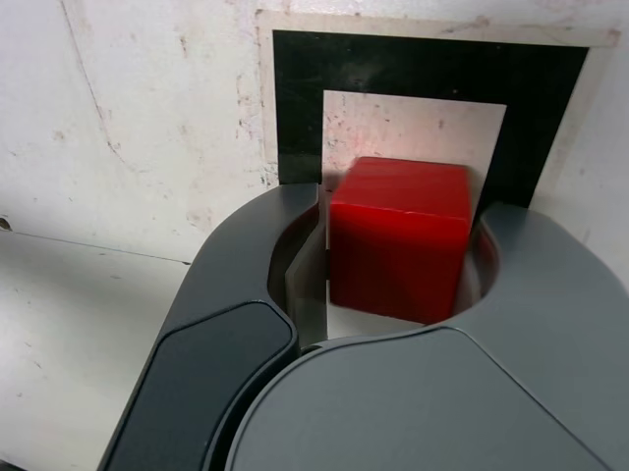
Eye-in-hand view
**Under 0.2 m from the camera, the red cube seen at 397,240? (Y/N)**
Y

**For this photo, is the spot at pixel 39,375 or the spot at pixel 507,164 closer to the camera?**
the spot at pixel 507,164

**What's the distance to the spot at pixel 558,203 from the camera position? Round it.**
0.14 m

